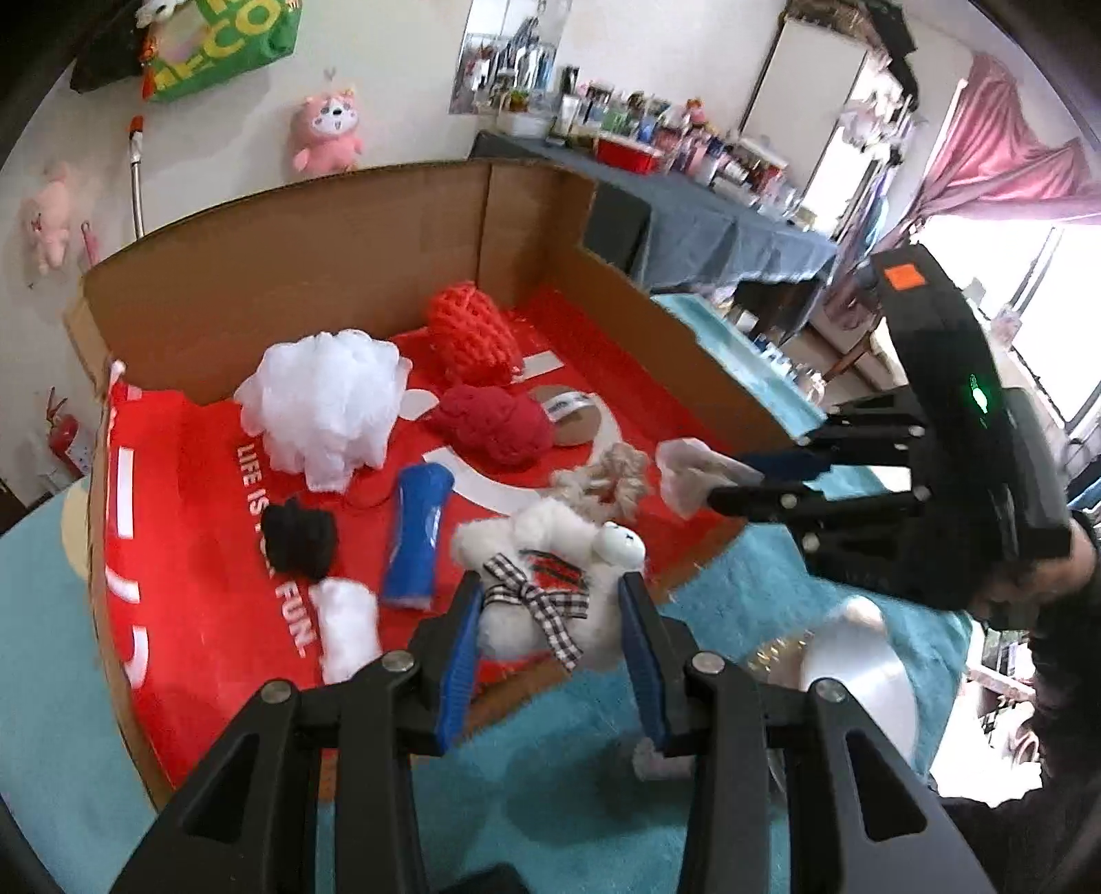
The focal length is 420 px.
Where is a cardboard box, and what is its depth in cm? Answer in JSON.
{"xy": [357, 249], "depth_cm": 22.7}
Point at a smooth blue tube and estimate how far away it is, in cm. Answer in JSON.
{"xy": [426, 485], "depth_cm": 20.8}
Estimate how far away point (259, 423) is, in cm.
18.0
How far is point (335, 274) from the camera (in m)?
0.23
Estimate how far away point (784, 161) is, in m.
1.17
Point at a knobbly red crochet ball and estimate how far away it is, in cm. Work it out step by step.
Position in the image: (475, 346)
Edges: (440, 358), (504, 320)
Size in the image = √((504 − 440)² + (358 − 320)²) = 74 px
Real size ≈ 4.9 cm
Distance from the camera = focal length × real size ÷ size in the image = 420 × 4.9 ÷ 74 = 27.8 cm
